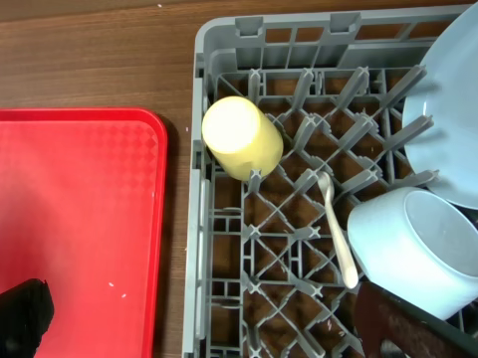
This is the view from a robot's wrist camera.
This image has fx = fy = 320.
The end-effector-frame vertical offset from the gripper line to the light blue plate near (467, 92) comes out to 2 cm up.
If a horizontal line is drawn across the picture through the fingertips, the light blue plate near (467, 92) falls above it.
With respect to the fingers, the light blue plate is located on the right.
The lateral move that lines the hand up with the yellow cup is 4 cm right.
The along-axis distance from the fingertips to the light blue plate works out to 24 cm.
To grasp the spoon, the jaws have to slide right.
